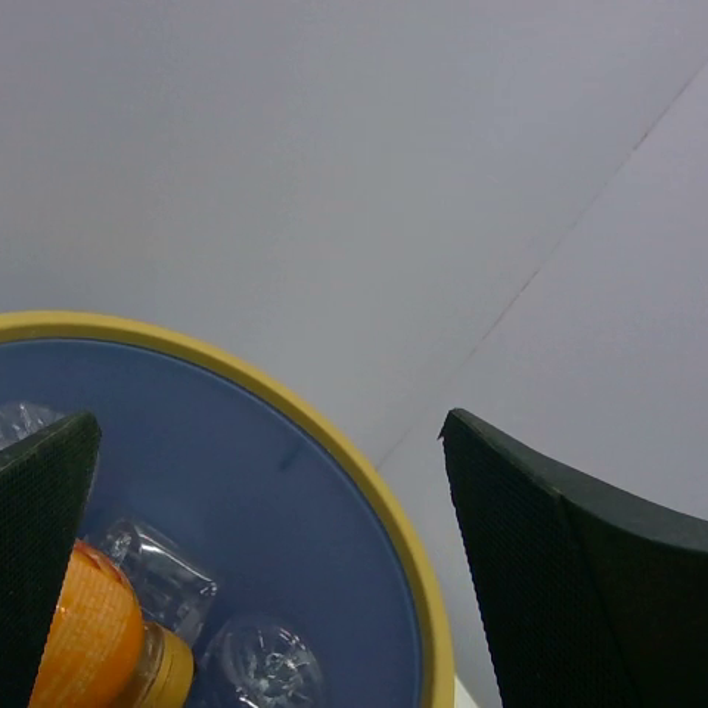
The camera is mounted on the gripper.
In the unaltered camera image, is the orange bottle at [103, 660] to the right or left of the gripper?
Left.

A card covers exactly one half of the image, left or right. Which half must it be if the part of the bin at [216, 456] is showing?
Right.

If you stood where the camera is, facing the same way, which way, left or right, would you turn your head to look straight at the orange bottle at [103, 660]?
Left.

